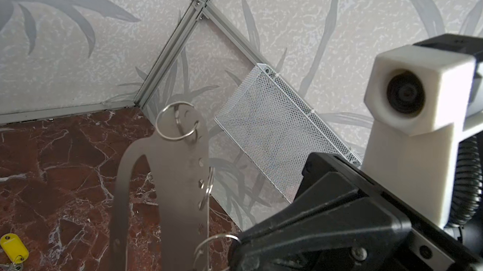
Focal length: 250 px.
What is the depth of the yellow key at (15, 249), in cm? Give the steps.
Physical span ≈ 4.9 cm
Edge pixels: (4, 234), (23, 261)
Span in the image = sqrt((23 - 4)^2 + (261 - 234)^2) = 33 px
Depth = focal length * physical span / span in the image = 250 * 4.9 / 33 = 37.1 cm
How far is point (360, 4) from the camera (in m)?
0.58
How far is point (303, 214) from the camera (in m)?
0.13
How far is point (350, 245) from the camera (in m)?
0.12
